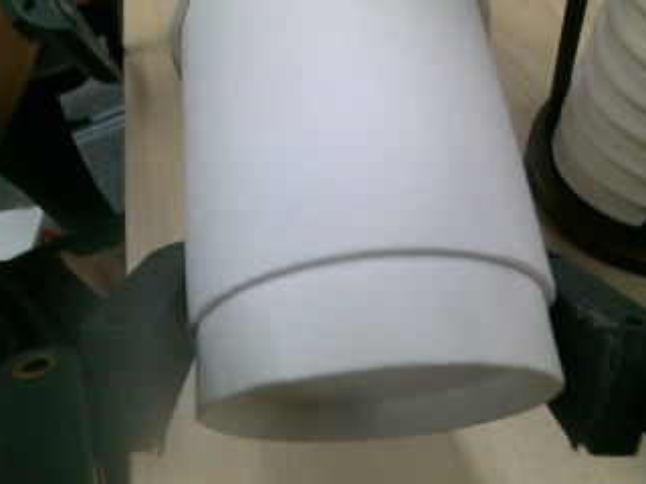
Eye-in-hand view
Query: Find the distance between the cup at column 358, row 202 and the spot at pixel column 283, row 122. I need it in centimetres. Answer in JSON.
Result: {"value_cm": 1.8}
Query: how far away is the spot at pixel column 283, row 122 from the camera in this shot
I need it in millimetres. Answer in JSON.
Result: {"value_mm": 63}
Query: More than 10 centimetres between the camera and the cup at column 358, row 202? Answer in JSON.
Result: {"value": false}
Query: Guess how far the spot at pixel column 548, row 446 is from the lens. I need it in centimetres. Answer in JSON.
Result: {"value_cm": 15.2}
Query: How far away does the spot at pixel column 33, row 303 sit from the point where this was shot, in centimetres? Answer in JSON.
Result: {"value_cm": 27.6}
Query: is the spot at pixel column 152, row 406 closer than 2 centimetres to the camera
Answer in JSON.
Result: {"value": false}
